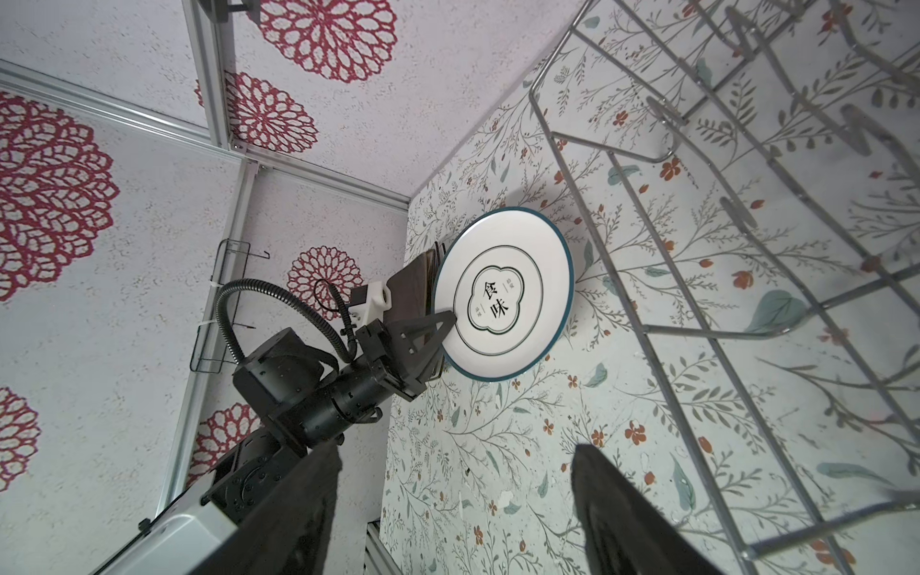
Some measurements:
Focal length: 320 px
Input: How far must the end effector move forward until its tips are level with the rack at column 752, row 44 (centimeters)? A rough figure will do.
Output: 21 centimeters
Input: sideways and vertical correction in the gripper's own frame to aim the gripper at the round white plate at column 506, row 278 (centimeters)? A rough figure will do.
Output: Right: 6 centimeters, then down: 7 centimeters
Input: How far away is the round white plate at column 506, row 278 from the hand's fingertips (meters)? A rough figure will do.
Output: 0.28 meters
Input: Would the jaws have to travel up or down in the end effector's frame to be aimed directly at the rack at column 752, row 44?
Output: Up
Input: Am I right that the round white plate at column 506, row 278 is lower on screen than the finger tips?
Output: No
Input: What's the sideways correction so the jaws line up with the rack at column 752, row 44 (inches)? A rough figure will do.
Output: Right: 8 inches
